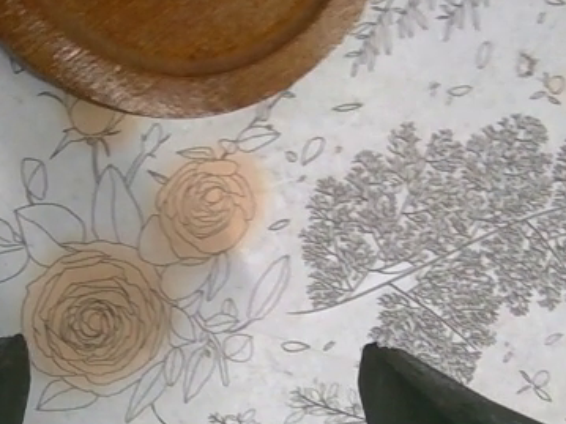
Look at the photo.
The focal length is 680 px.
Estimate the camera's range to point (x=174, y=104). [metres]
0.159 metres
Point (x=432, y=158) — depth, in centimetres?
20.7 centimetres
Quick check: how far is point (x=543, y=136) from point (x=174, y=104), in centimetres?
12.3 centimetres
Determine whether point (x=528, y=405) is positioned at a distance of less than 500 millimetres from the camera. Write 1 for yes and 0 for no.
1
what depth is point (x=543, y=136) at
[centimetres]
22.3 centimetres
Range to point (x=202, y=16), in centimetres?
16.1 centimetres
